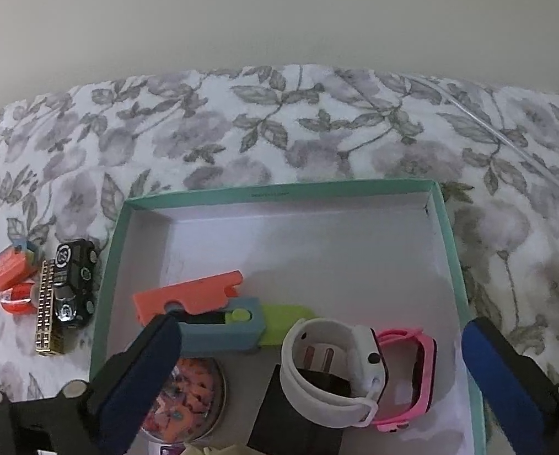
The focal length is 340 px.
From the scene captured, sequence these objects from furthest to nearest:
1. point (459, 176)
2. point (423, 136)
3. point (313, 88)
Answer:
point (313, 88) > point (423, 136) > point (459, 176)

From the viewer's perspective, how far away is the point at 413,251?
221 millimetres

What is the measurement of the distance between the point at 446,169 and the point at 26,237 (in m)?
0.408

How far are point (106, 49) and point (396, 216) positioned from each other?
422 millimetres

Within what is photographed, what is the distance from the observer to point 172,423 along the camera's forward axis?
16.0 cm

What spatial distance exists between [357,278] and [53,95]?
51.3 cm

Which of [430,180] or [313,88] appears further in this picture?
[313,88]

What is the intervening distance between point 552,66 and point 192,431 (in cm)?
48.4

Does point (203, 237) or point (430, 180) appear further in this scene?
point (203, 237)

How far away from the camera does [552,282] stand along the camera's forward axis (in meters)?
0.191

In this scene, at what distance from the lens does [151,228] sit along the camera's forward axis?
26.0cm

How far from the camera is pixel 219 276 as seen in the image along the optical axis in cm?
20.6

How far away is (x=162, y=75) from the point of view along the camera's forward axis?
372mm

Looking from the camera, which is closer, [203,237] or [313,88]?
[203,237]

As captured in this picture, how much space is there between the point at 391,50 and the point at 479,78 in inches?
4.27

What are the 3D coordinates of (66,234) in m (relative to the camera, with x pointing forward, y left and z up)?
(0.274, 0.201, -0.008)

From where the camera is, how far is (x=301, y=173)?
26.8cm

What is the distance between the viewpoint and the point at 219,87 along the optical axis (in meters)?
0.339

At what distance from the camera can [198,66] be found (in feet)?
1.240

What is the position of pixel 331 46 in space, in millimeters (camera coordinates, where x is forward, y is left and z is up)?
(331, -53, 197)

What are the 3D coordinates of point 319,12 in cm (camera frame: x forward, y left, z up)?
(30.2, -3.6, 22.3)

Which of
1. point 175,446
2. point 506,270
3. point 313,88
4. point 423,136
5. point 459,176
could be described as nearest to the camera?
point 175,446

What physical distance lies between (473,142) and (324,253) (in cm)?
17.3
